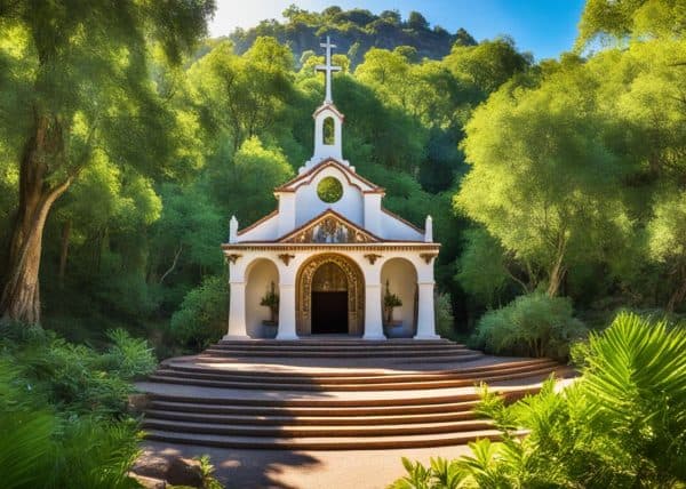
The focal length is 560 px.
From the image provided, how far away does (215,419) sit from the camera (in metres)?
11.5

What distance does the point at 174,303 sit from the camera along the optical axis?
93.7 ft

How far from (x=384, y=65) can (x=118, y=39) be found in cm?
3676

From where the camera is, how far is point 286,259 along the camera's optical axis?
21.7 m

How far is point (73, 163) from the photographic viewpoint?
15.2m

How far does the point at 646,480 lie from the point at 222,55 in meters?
39.2

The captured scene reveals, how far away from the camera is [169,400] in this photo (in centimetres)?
1245

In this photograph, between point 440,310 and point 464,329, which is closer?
point 440,310

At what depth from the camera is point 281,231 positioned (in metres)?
23.2

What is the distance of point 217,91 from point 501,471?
3802 cm

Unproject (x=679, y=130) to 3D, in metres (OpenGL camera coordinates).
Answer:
(11.36, 3.84, -18.86)

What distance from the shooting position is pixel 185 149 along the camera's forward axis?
1752cm

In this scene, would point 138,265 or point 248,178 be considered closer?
point 138,265

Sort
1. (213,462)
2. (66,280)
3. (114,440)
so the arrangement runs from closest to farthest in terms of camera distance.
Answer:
(114,440)
(213,462)
(66,280)

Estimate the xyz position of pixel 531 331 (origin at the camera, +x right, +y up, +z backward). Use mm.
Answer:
(6521, -3033, -19375)

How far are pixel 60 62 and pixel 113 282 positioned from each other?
38.2 feet

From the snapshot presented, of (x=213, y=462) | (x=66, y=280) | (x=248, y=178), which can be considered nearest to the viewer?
(x=213, y=462)

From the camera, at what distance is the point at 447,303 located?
2436cm

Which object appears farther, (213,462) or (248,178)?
(248,178)

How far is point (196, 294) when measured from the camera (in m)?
23.7

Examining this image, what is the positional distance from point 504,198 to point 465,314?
11.6 metres

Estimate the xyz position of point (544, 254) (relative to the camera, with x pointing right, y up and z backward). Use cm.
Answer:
(809, -39, -2241)

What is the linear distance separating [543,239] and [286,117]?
22489mm
